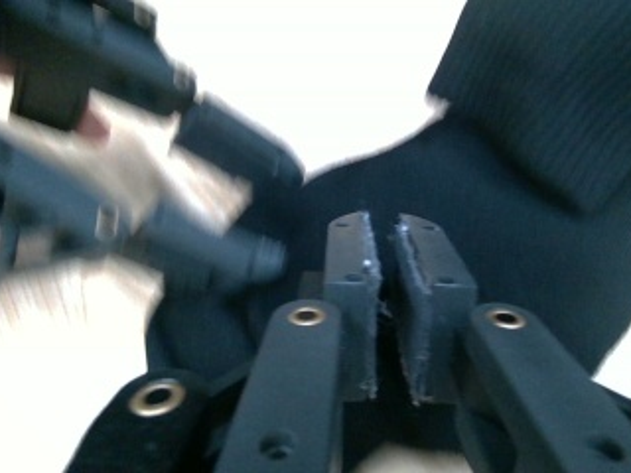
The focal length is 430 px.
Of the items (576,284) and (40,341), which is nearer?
(576,284)

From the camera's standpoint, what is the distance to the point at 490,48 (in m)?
0.135

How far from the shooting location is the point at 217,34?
0.706 feet

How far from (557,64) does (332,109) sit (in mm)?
87

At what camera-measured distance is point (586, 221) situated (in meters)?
0.116

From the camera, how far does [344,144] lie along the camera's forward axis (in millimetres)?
168

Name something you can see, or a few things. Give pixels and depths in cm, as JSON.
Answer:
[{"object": "sock", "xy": [598, 119], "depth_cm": 11.8}]

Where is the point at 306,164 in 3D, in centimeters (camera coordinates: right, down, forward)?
(-0.3, -2.8, 16.6)

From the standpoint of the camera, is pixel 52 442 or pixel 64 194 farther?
pixel 52 442

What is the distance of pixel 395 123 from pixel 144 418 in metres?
0.145

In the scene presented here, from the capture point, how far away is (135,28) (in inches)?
5.27

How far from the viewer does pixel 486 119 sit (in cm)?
14.4

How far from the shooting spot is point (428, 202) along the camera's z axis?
0.131 meters

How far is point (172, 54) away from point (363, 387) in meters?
0.192

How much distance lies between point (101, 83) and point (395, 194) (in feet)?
0.309

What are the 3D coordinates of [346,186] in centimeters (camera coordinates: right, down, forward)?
(1.1, -1.7, 14.6)

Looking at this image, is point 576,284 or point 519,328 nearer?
point 519,328

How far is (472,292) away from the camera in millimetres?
71
